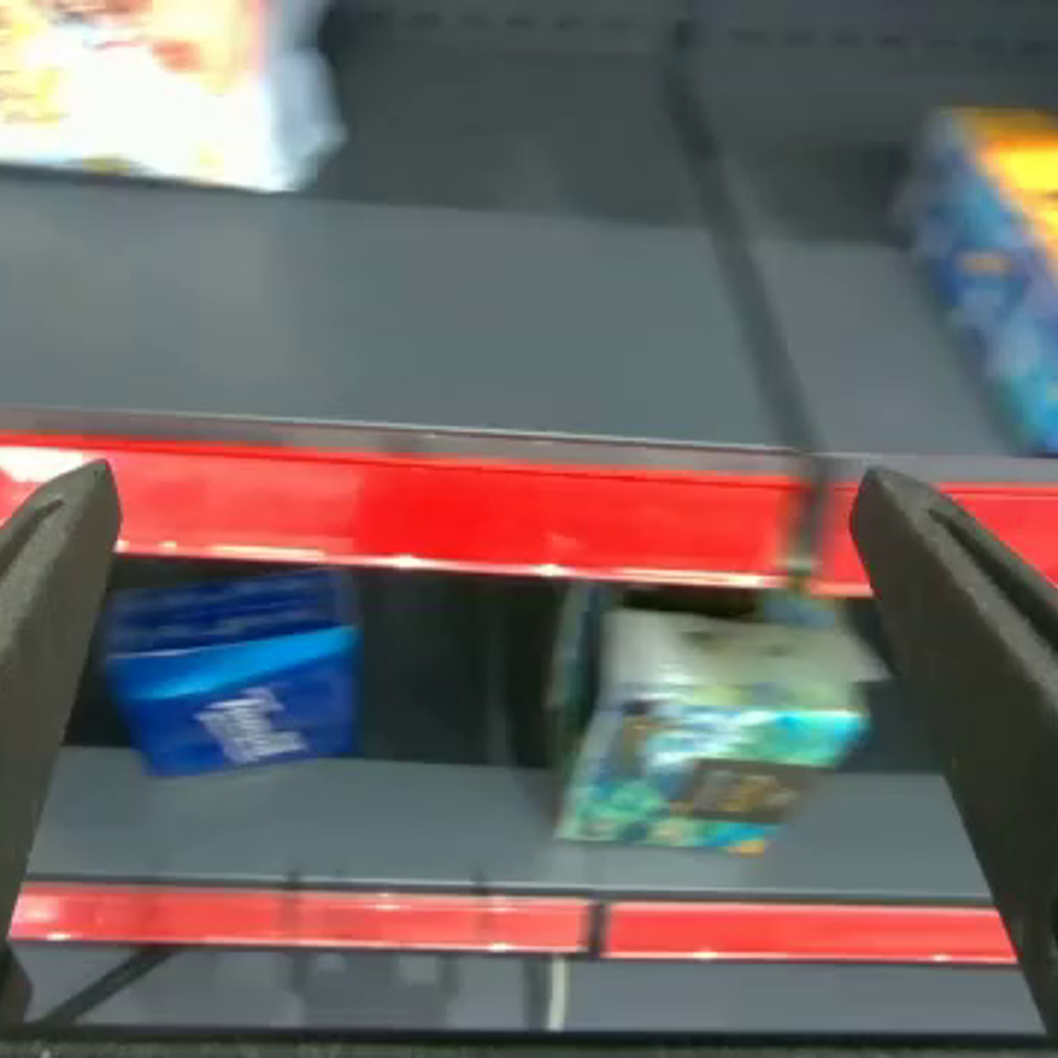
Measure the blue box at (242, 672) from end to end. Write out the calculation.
Physical size ~ 14.6 cm
Edge pixels: (112, 687), (352, 661)
Size in the image = sqrt((352 - 112)**2 + (687 - 661)**2) = 241 px
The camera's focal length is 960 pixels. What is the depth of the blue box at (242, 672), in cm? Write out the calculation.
Depth = focal length * physical size / size in the image = 960 * 14.6 / 241 = 58.2 cm
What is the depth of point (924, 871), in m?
0.644
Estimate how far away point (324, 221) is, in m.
0.391
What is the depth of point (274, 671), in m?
0.590
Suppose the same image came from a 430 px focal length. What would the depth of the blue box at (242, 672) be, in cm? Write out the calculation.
Depth = focal length * physical size / size in the image = 430 * 14.6 / 241 = 26.0 cm
